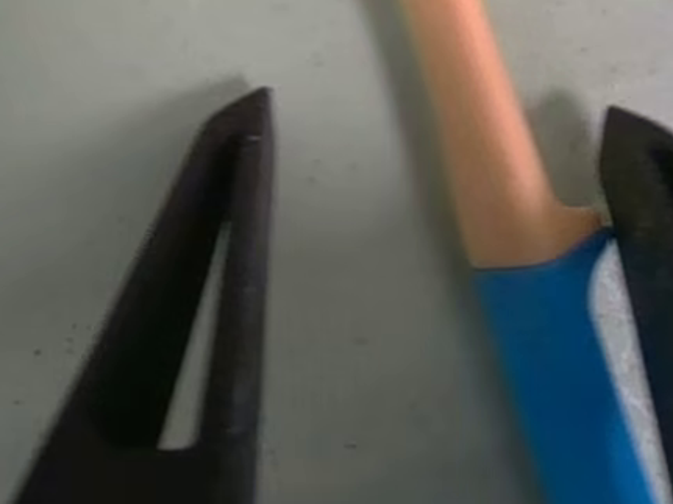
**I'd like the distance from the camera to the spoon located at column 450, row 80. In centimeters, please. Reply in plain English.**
From the lens, the spoon located at column 450, row 80 is about 11.4 cm away.

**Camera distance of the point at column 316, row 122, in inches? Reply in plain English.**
Measured from the camera, the point at column 316, row 122 is 4.6 in away.

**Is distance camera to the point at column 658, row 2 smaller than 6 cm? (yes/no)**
no

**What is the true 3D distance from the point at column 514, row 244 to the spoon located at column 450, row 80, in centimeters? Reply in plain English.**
Between the point at column 514, row 244 and the spoon located at column 450, row 80, the distance is 2.0 cm.

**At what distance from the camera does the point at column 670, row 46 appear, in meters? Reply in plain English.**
The point at column 670, row 46 sits 0.119 m from the camera.

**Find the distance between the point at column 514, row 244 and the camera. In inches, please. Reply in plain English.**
The point at column 514, row 244 sits 4.6 in from the camera.

